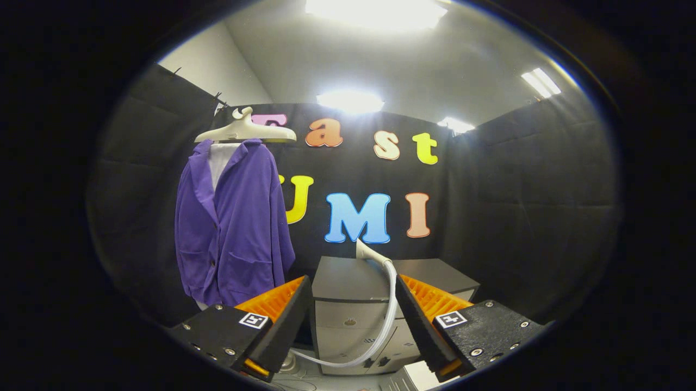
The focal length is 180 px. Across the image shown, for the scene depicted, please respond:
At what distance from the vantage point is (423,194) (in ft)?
3.454

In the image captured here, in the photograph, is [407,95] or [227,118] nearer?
[227,118]

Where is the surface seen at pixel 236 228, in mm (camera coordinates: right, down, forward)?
(-295, 75, 376)

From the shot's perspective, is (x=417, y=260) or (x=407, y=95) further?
(x=407, y=95)

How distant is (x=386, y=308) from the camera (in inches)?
15.27

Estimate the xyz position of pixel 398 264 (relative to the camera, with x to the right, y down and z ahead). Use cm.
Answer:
(18.0, 28.1, 65.5)

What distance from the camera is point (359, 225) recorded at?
945mm

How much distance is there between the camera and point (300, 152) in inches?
38.14

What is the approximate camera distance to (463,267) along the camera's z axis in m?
0.944

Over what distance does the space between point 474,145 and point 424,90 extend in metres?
2.250

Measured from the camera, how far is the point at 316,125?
3.322ft

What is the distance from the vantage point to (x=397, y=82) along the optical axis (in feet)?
7.513

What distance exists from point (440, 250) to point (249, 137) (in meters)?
1.197

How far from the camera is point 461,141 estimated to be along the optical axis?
1.120 m

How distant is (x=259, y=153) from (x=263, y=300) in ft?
1.423

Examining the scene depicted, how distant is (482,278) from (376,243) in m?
0.741

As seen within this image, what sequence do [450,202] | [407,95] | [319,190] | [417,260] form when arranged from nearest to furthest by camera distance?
1. [417,260]
2. [319,190]
3. [450,202]
4. [407,95]

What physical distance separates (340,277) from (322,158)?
74.6 cm

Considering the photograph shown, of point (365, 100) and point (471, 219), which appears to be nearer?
point (471, 219)

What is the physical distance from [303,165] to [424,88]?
2872 mm

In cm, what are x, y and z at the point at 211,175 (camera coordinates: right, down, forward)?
(-41.1, -9.1, 38.8)

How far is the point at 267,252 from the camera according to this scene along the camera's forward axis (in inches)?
15.86

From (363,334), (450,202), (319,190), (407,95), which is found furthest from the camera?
(407,95)
